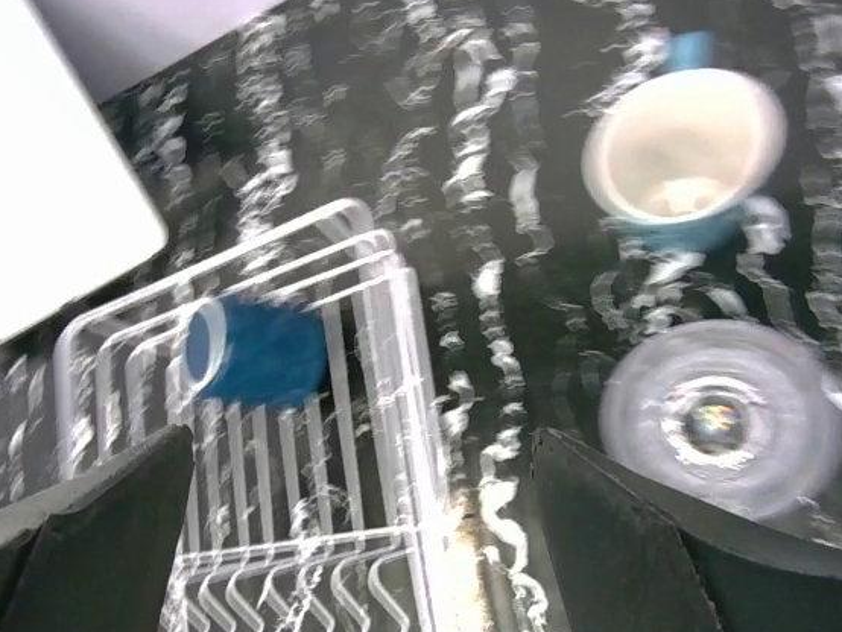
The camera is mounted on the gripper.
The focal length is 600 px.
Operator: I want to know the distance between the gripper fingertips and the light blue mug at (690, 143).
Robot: Distance is 31.1 cm.
